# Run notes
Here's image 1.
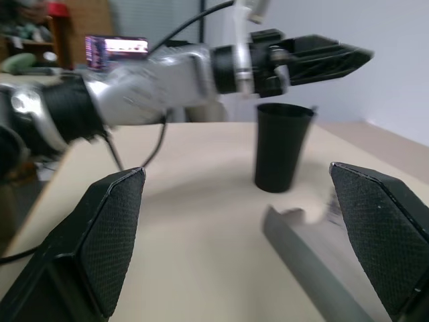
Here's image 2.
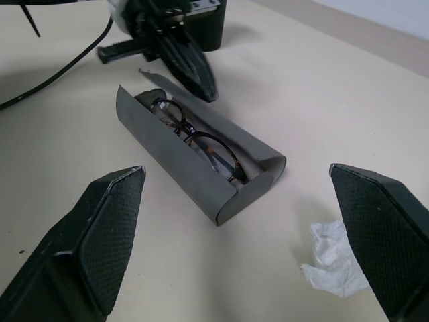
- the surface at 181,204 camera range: 20.4 centimetres
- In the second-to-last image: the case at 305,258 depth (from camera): 23.5 centimetres
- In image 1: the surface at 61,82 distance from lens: 23.1 centimetres
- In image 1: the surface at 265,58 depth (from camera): 24.0 centimetres
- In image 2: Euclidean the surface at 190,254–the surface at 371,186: 12.7 centimetres
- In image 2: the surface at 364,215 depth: 7.8 centimetres
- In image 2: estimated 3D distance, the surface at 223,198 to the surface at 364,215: 10.6 centimetres
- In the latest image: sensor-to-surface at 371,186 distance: 7.5 centimetres
